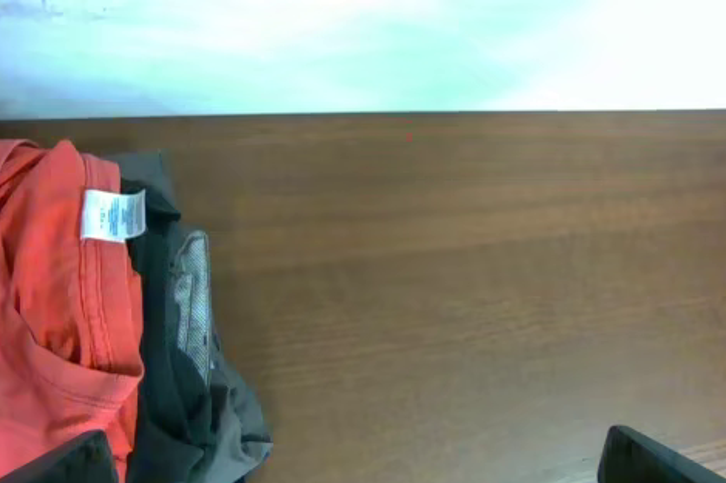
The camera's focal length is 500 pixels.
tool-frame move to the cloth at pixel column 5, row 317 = left: 20 centimetres; down: 7 centimetres; forward: 17 centimetres
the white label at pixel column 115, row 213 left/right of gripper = left
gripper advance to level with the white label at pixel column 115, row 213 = 21 centimetres
